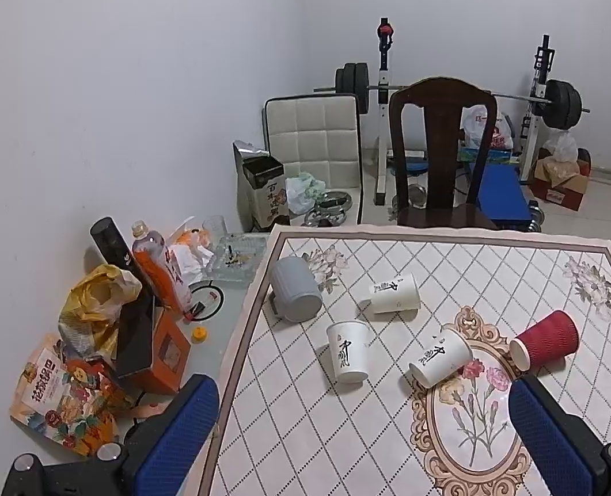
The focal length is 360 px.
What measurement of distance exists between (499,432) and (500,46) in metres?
2.379

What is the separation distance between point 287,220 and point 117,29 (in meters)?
0.971

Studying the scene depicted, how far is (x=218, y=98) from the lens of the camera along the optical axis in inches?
44.09

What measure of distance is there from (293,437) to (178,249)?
1.669 feet

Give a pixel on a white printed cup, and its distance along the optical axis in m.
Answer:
[440,357], 0.516 m

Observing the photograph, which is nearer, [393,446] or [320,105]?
[393,446]

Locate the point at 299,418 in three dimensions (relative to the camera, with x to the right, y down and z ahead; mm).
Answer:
(-17, 281, 542)

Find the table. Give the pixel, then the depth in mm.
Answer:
[359, 459], 470 mm

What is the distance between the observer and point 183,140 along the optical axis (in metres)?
0.955

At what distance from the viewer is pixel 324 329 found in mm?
669

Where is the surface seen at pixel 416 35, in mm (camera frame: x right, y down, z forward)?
(665, -1421, 1950)

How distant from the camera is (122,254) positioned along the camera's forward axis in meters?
0.631

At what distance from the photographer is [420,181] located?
2282mm

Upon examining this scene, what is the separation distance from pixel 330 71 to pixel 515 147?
1.405 m

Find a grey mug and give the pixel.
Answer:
[296,289]

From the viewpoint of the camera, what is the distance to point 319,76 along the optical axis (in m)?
2.284

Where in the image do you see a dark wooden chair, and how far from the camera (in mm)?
(443,154), 1309 mm

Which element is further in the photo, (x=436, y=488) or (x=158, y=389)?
(x=158, y=389)

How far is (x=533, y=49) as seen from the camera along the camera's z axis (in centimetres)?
175.9

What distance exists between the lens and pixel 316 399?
563mm

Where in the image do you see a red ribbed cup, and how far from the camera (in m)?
(545, 342), 0.481 m

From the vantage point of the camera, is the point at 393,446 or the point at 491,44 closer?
the point at 393,446
